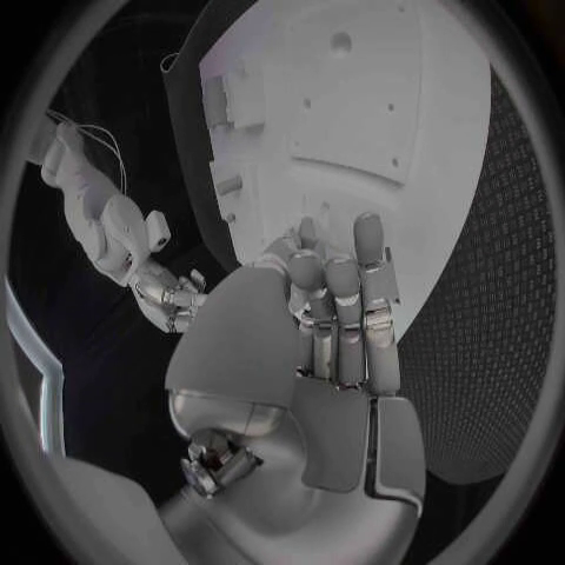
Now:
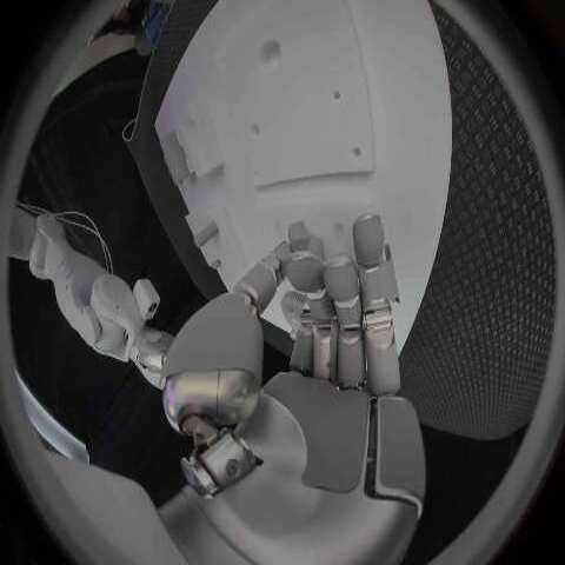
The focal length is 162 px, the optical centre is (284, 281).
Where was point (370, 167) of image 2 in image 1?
[403, 179]
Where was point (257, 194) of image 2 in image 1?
[291, 164]
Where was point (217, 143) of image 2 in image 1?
[263, 102]
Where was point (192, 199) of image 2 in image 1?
[222, 147]
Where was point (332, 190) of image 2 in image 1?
[364, 186]
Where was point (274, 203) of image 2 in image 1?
[307, 178]
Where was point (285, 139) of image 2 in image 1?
[333, 124]
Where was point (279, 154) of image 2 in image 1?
[324, 136]
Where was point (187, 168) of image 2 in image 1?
[225, 116]
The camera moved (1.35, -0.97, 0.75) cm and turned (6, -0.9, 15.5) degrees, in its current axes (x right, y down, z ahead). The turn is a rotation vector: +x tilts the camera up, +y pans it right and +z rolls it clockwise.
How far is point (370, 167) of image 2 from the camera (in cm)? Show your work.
Match in image 1: (403, 179)
Lens distortion: too large to triangulate
Depth by eye ≈ 8.4 cm
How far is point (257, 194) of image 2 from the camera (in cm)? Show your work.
Match in image 1: (291, 164)
Lens distortion: too large to triangulate
Depth by eye ≈ 15.7 cm
